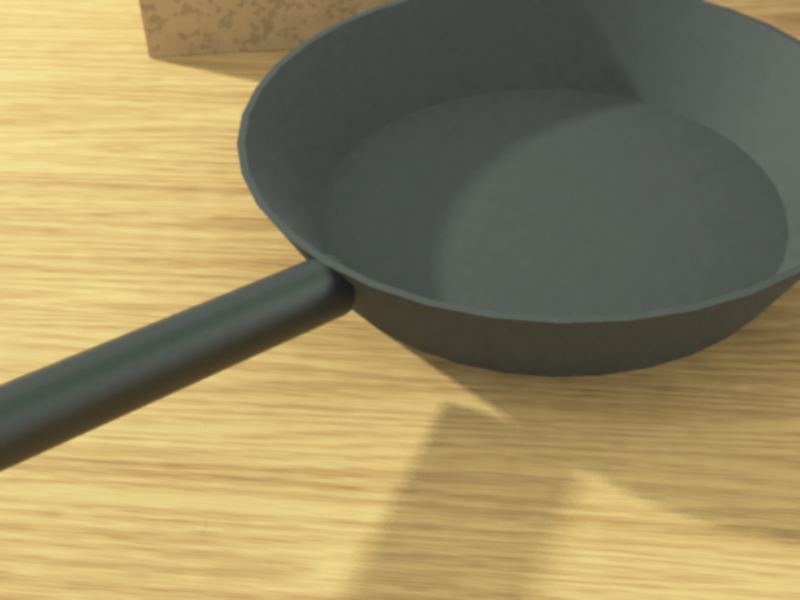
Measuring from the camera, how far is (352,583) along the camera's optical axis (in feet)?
1.194

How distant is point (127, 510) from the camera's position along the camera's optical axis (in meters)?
0.389

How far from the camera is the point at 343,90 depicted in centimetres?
53.7

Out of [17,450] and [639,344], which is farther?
[639,344]

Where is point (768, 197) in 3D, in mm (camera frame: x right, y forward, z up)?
(147, 499, 41)

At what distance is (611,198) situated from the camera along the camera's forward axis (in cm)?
50.2

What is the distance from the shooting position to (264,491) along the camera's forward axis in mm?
393

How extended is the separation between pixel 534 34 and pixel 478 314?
0.733 ft

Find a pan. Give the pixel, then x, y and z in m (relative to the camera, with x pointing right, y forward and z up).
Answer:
(490,199), at (0.037, 0.505, 0.041)

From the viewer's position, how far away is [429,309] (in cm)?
39.3

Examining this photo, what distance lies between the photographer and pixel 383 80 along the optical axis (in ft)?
1.807

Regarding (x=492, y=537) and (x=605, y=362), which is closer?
(x=492, y=537)

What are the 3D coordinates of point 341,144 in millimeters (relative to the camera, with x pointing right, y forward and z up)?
(-25, 533, 66)

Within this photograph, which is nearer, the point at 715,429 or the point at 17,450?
the point at 17,450

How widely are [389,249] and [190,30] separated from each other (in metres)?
0.195

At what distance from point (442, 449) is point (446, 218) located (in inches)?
4.82

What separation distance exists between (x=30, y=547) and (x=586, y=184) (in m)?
0.261

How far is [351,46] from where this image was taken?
54.2cm
